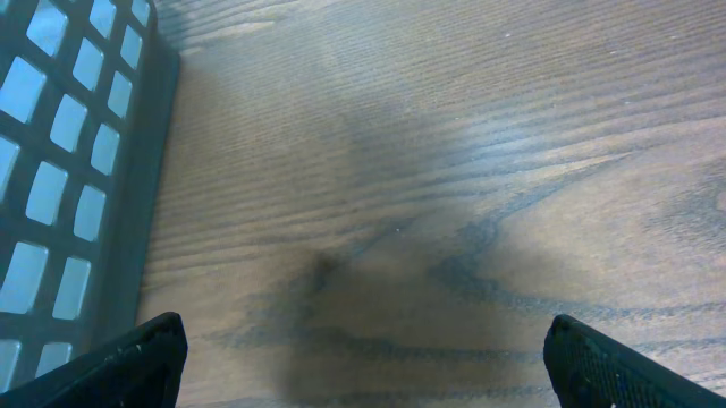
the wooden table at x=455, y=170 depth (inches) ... 7.8
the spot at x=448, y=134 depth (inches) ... 8.2
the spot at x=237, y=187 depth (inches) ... 8.9
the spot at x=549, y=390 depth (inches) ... 6.0
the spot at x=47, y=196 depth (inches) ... 6.1
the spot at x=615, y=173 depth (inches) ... 7.1
